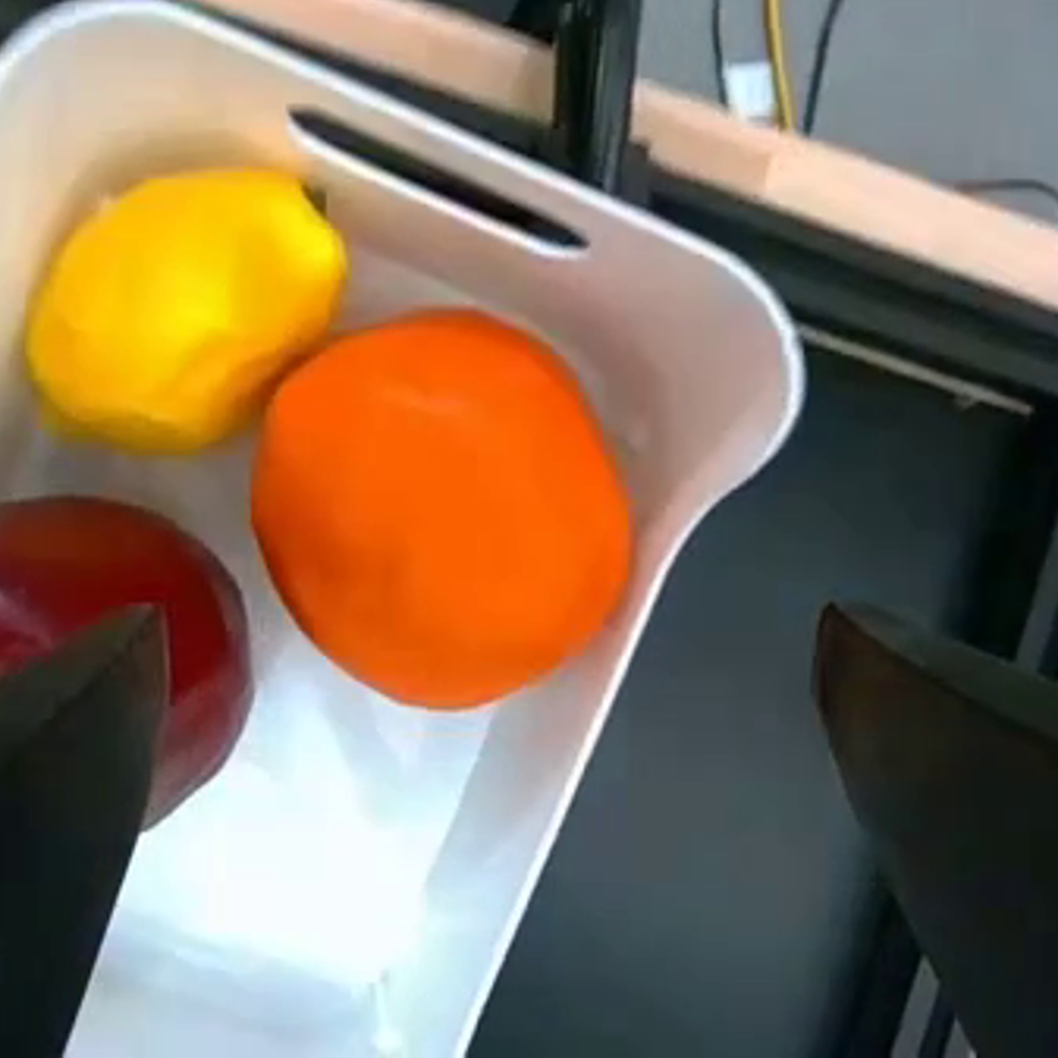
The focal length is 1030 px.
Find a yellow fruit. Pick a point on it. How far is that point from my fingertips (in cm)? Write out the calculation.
Where the fingertips would meet: at (521, 666), depth ≈ 10.9 cm
Yellow fruit: at (183, 306), depth ≈ 18.5 cm
Ahead = object depth − fingertip depth = 18.5 − 10.9 = 7.6 cm
Right of the fingertips ≈ -5.4 cm
Down from the fingertips ≈ -5.2 cm
Total distance = √(ahead² + right² + down²) = √(7.6² + (-5.4)² + (-5.2)²) = 10.7 cm
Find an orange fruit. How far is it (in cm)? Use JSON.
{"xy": [444, 510], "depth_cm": 17.9}
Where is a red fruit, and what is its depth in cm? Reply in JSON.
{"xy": [51, 572], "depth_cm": 16.2}
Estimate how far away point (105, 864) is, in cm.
9.0
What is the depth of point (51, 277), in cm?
19.3
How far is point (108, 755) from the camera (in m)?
0.089
